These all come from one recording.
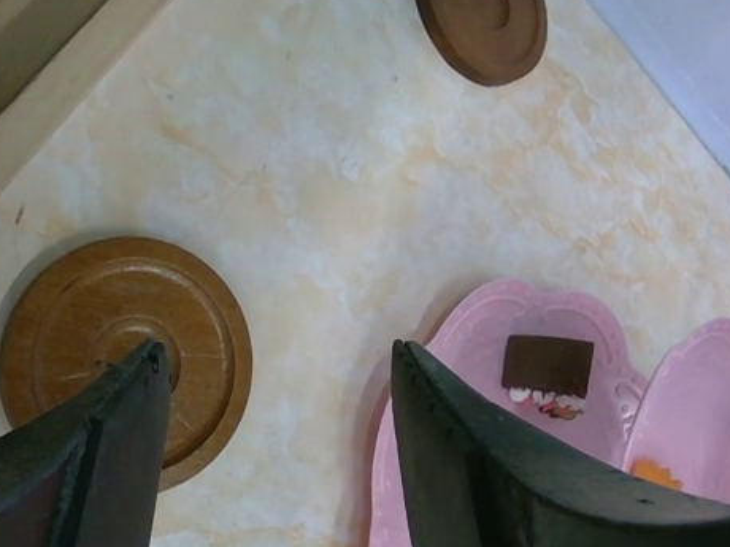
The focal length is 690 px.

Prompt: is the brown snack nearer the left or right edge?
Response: Right

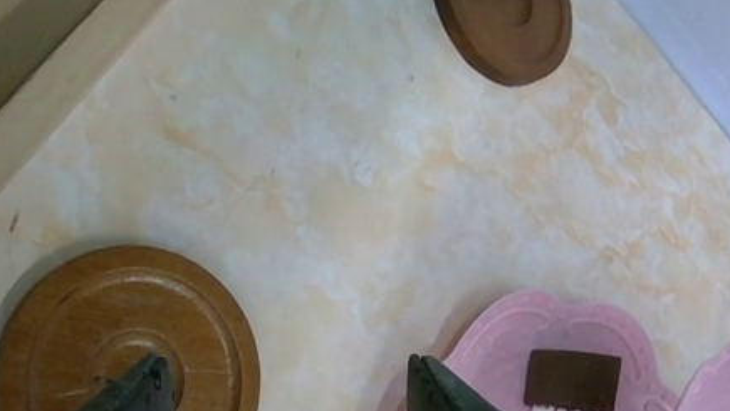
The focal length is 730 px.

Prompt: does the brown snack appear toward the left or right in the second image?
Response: Right

